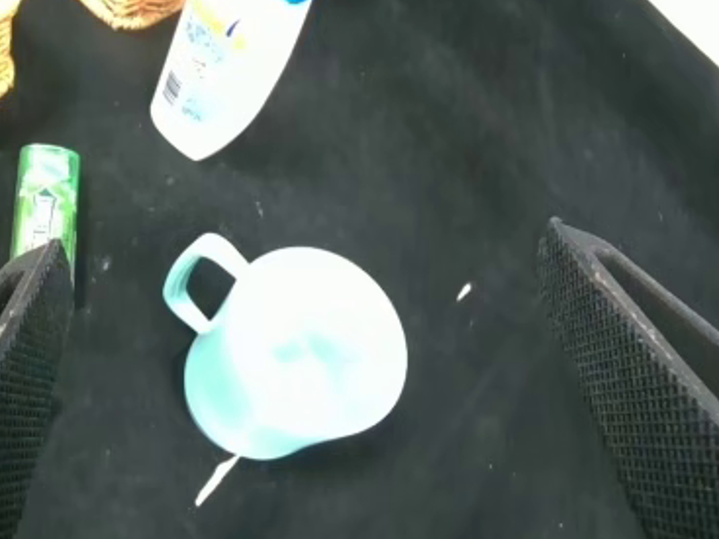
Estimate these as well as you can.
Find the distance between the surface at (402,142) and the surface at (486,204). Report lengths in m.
I'd say 0.08 m.
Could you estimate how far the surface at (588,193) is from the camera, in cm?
Looks like 54 cm.
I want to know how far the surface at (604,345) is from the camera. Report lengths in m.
0.11 m, roughly.
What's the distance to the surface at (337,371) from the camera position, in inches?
The depth is 10 in.
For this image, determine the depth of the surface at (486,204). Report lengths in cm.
Somewhere near 47 cm.
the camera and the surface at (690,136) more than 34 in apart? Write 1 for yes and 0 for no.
0
